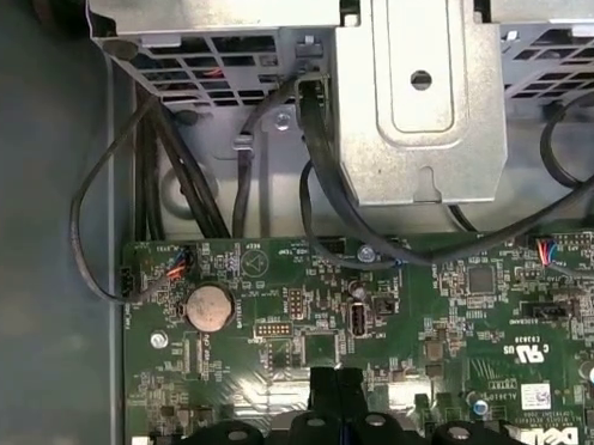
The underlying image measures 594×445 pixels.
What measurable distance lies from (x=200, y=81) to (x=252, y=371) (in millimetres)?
127

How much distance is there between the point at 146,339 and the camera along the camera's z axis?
0.712 ft

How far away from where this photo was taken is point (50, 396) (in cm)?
16.1

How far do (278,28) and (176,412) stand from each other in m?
0.169

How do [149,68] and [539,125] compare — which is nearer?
[149,68]

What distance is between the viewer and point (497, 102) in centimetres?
13.5

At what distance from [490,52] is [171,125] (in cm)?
14.6

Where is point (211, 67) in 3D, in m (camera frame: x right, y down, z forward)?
(-0.031, -0.056, 0.171)

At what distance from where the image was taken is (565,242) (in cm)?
21.4

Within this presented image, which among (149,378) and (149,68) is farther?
(149,378)

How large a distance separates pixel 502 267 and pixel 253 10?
15.5cm

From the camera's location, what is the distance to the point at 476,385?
0.213 metres

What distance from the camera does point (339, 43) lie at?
0.446 ft

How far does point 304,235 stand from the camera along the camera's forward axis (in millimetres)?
228

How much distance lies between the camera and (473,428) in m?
0.110

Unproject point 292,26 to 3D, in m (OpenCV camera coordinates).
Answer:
(-0.001, -0.058, 0.139)

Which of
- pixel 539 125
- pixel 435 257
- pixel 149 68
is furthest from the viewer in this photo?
pixel 539 125
